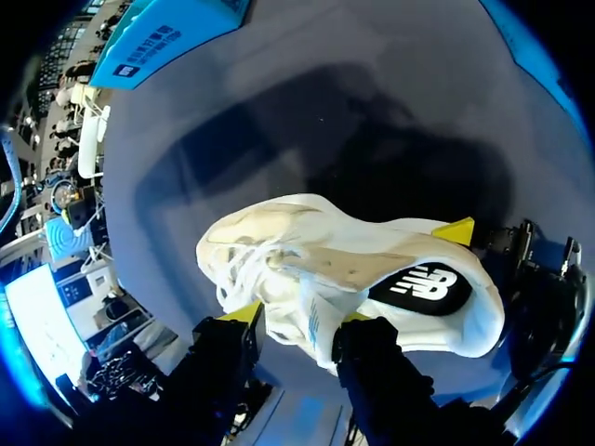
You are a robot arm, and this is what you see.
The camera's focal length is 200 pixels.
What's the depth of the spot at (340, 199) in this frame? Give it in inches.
7.4
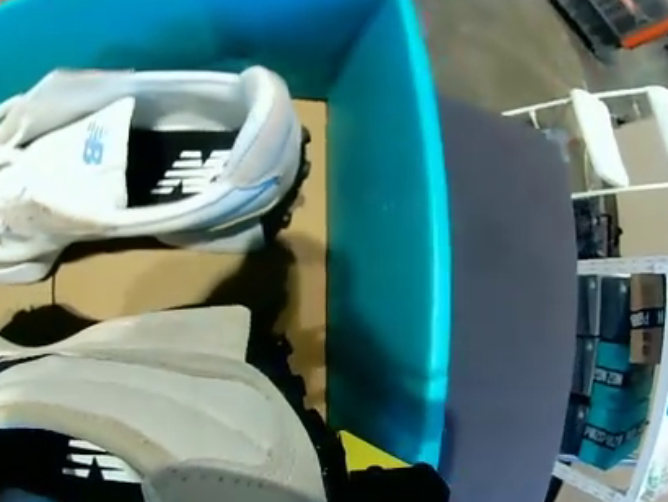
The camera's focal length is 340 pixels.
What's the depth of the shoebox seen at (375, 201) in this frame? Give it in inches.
6.8
